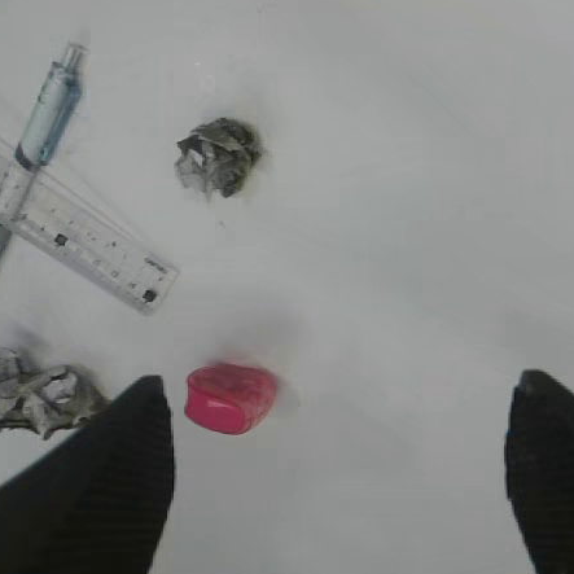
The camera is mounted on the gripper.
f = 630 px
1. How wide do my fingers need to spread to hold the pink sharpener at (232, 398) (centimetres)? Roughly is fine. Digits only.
4
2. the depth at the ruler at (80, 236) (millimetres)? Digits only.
315
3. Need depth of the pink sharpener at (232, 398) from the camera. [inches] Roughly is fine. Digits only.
11
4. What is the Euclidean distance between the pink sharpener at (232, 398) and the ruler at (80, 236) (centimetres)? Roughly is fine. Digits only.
11
